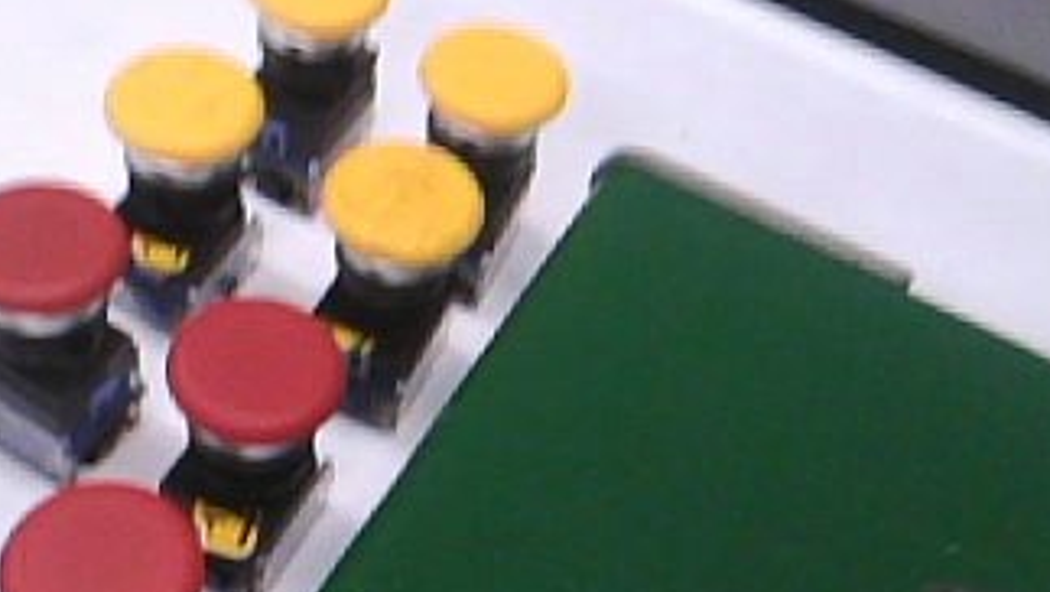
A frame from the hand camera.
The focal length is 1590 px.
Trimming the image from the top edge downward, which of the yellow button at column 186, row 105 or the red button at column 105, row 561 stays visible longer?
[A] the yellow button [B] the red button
B

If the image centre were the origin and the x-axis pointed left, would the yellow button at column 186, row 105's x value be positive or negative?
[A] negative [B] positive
B

